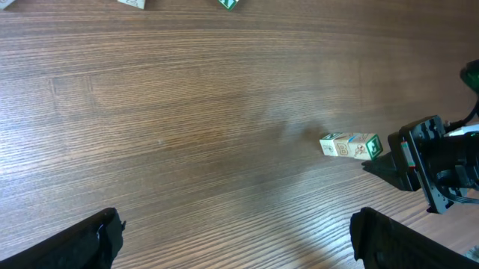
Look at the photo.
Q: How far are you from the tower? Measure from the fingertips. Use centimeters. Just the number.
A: 31.6
